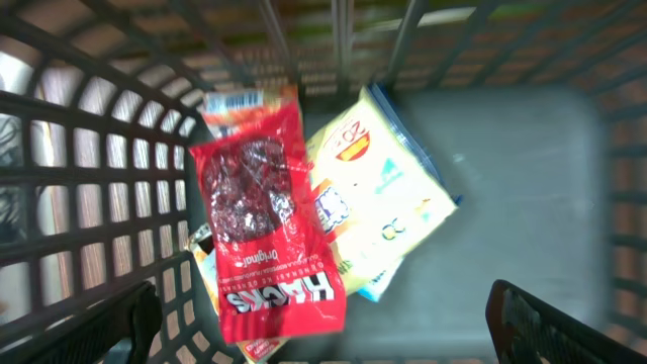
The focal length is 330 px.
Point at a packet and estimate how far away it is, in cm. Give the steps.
Pixel: (281, 297)
Endpoints: (250, 123), (287, 336)
Span in pixels = sqrt((287 - 250)^2 + (336 - 123)^2) = 216 px
Real span ≈ 15.8 cm
Depth = focal length * real span / span in pixels = 330 * 15.8 / 216 = 24.1 cm
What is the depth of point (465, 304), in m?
0.284
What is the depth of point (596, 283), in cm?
27.3
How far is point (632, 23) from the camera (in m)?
0.180
